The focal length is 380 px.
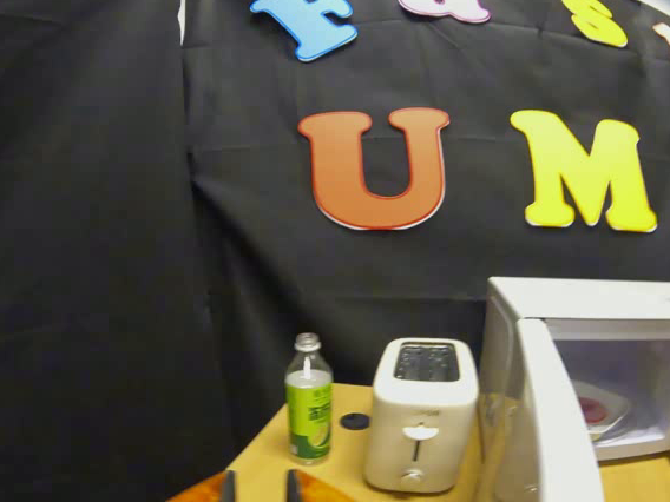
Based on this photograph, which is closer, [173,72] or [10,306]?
[10,306]

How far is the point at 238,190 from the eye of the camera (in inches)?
30.33

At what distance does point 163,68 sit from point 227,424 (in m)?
0.95

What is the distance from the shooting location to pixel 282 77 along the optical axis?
2.546ft

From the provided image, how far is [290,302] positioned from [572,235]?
0.62m

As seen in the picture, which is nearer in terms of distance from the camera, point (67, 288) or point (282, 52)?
point (67, 288)

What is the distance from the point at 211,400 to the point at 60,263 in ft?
1.56

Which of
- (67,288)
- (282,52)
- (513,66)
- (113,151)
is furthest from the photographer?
(282,52)

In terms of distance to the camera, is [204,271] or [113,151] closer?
[113,151]

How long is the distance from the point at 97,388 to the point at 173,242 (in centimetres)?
35.6

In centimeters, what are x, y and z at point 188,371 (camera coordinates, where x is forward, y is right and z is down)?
(70.2, -30.3, 28.2)

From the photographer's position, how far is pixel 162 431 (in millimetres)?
629

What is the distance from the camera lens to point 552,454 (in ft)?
0.45

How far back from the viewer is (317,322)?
0.75m

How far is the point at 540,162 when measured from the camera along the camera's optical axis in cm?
69.6

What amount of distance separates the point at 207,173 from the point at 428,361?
621 mm

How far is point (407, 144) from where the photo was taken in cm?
73.6

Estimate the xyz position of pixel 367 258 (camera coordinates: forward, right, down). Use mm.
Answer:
(751, 65, 16)

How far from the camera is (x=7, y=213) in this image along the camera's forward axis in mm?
428

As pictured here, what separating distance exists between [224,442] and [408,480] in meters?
0.59

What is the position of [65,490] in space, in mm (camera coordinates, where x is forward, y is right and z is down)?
(422, -488, 488)

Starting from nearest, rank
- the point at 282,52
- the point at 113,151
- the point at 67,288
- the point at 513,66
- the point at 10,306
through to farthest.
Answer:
the point at 10,306
the point at 67,288
the point at 113,151
the point at 513,66
the point at 282,52

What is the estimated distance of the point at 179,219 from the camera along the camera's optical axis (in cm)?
71.8
